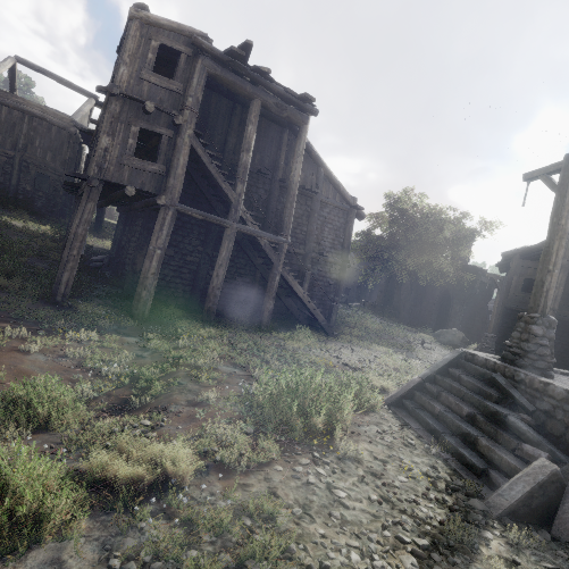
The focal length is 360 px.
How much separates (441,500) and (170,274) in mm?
12622

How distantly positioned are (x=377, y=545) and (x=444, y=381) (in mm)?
4964

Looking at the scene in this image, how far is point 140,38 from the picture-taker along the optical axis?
1170 cm

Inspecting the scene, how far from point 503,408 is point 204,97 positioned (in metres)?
14.8

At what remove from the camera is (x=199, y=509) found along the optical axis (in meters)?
3.40

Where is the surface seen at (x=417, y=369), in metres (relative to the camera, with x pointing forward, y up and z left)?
(12.92, -3.06, -4.82)

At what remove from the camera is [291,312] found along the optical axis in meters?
17.9

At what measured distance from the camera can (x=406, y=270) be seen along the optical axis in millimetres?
28222

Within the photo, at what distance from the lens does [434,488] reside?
4.88 metres

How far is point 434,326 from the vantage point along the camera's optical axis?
1331 inches

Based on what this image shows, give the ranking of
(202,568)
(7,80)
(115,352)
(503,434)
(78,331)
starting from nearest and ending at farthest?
(202,568) → (503,434) → (115,352) → (78,331) → (7,80)

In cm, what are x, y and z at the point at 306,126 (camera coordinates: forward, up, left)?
(1480, 647, -92)

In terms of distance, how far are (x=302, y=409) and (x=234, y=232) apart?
8932 millimetres

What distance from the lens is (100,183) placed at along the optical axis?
11.5 meters

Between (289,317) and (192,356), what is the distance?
30.5 feet

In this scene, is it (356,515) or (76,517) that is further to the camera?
(356,515)

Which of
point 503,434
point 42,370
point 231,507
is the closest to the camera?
point 231,507

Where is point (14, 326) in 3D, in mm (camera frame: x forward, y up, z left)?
(8808, -975, 6287)

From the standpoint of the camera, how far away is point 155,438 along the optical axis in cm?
479

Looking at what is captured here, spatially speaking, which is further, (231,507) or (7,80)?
(7,80)

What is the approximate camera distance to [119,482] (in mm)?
3582

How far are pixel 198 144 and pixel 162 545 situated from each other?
1219cm

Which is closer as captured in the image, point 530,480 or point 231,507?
point 231,507
